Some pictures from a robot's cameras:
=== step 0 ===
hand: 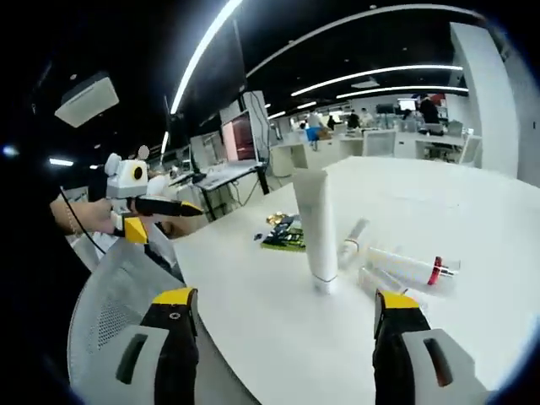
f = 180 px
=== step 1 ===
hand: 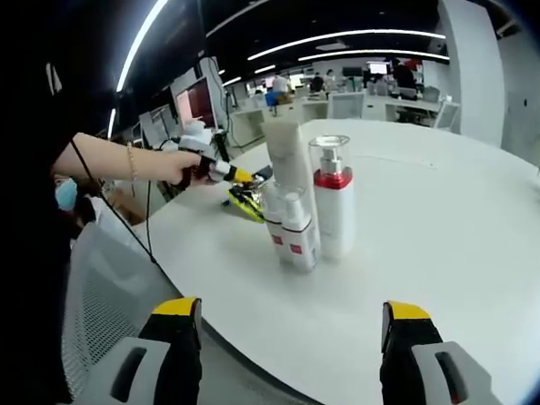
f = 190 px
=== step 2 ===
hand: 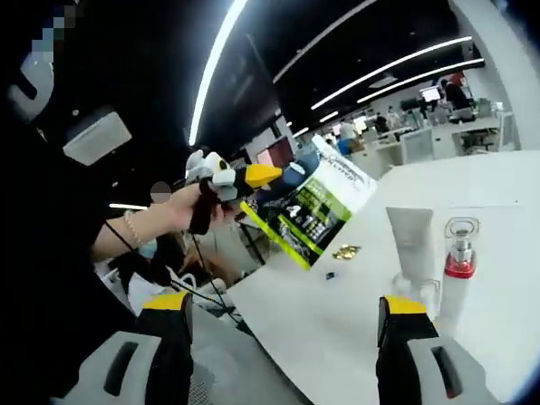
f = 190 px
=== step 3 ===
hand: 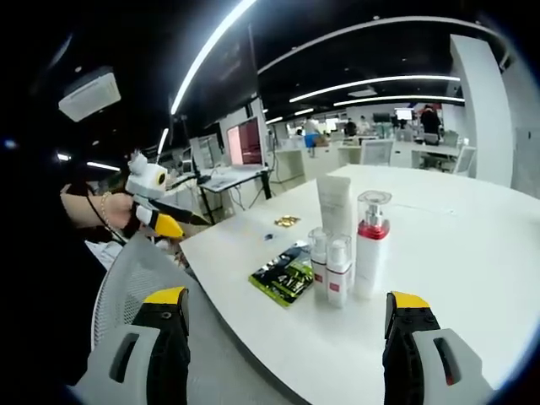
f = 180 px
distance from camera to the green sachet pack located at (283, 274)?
Looks like 332 millimetres.

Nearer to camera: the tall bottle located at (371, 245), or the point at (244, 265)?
Going with the tall bottle located at (371, 245).

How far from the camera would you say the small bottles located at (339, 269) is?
Looks like 202 millimetres.

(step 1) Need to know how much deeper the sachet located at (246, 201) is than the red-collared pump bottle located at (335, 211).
Estimated 198 millimetres.

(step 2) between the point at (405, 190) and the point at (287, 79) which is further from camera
the point at (287, 79)

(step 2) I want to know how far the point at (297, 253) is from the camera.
217 millimetres or so.

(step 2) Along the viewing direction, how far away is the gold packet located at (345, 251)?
Its depth is about 478 millimetres.

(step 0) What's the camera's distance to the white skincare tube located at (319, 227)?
Estimated at 199 millimetres.

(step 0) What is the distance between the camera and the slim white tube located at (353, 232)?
It's 327 millimetres away.

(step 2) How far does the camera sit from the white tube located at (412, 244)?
About 158 millimetres.

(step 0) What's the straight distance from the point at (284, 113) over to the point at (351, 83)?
It's about 2473 millimetres.

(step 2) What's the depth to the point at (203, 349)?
The point at (203, 349) sits about 206 millimetres away.

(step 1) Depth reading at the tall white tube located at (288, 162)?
That's 218 millimetres.

